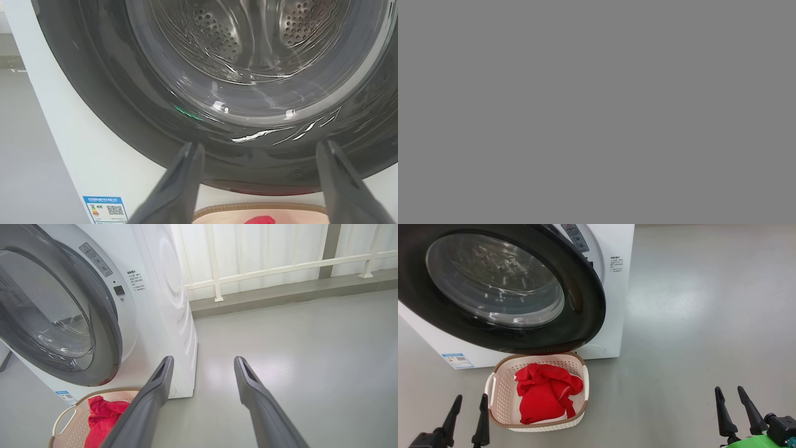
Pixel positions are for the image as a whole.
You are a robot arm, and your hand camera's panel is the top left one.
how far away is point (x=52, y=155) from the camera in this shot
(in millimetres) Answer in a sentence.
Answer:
The camera sees point (x=52, y=155) at a depth of 906 millimeters.
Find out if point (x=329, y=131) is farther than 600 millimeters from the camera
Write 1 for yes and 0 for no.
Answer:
0
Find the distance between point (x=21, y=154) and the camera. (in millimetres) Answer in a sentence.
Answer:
The scene depth at point (x=21, y=154) is 923 millimeters.
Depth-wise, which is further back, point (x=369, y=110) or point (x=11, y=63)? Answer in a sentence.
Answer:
Of point (x=369, y=110) and point (x=11, y=63), the one with the larger depth is point (x=11, y=63).
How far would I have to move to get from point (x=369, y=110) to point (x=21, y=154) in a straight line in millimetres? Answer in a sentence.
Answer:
The distance separating point (x=369, y=110) and point (x=21, y=154) is roughly 927 millimeters.
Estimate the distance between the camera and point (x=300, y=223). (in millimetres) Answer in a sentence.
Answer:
The camera sees point (x=300, y=223) at a depth of 537 millimeters.
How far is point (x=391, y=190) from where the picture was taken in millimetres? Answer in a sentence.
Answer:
The estimated depth of point (x=391, y=190) from the camera is 504 millimeters.
